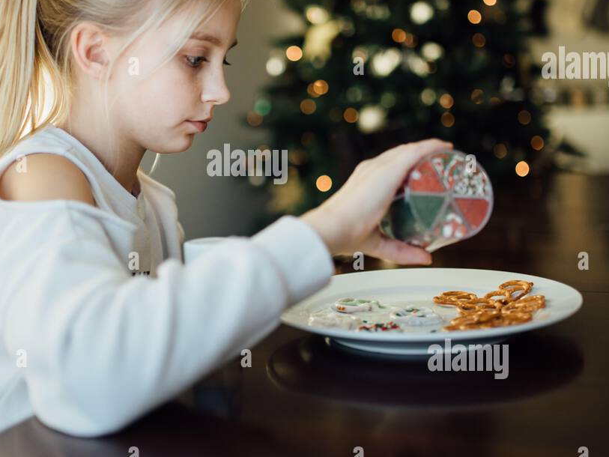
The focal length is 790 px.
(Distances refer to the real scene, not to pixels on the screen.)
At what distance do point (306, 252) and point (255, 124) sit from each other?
263 cm

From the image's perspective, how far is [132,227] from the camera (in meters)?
0.82

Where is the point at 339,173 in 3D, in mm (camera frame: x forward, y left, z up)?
(3027, -133, 210)

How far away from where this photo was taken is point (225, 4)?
104cm

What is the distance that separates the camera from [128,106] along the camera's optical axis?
3.36ft

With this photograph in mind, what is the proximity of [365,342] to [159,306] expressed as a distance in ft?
0.67

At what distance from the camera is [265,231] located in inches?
27.3

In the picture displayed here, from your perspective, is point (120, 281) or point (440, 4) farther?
point (440, 4)

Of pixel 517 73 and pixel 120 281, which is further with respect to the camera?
pixel 517 73

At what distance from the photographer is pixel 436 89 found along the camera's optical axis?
314 cm

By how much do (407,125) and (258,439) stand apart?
2.71 m

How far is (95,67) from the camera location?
1.03 meters

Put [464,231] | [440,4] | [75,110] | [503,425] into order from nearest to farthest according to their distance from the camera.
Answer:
[503,425] < [464,231] < [75,110] < [440,4]

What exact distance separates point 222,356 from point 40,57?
642 mm

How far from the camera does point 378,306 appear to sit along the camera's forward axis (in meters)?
0.83

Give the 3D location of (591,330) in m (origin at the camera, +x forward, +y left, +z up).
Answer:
(0.79, -0.27, -0.10)

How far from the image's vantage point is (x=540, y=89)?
369cm

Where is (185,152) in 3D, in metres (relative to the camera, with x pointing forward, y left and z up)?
(3.03, 0.46, 0.29)

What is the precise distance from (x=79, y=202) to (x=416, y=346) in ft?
1.12

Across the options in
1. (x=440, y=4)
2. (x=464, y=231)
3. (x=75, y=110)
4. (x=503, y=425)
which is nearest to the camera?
(x=503, y=425)

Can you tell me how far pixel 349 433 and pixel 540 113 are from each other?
318 cm

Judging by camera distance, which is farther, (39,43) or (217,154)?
(217,154)

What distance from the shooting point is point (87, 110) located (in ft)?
3.43
